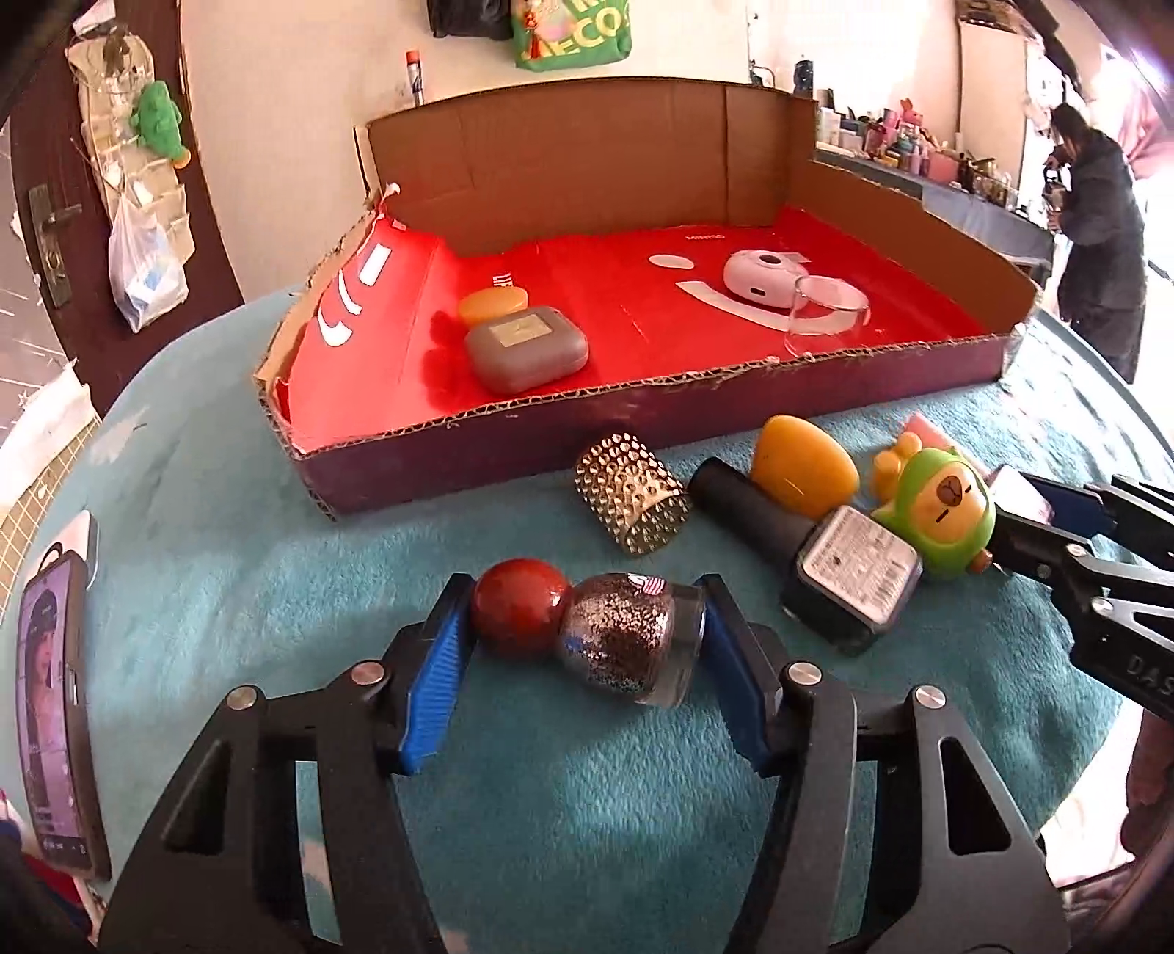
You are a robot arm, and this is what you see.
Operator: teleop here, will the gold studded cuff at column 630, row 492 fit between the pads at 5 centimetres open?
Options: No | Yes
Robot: Yes
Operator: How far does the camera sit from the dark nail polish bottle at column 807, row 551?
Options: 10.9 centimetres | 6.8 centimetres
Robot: 10.9 centimetres
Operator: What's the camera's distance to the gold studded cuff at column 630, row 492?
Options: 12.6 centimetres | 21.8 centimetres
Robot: 12.6 centimetres
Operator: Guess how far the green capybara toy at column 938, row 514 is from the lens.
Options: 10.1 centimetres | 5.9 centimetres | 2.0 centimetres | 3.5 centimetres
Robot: 10.1 centimetres
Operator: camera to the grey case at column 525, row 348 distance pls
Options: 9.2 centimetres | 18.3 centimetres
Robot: 18.3 centimetres
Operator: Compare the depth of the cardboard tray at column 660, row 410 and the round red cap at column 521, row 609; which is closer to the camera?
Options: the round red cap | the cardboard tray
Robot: the round red cap
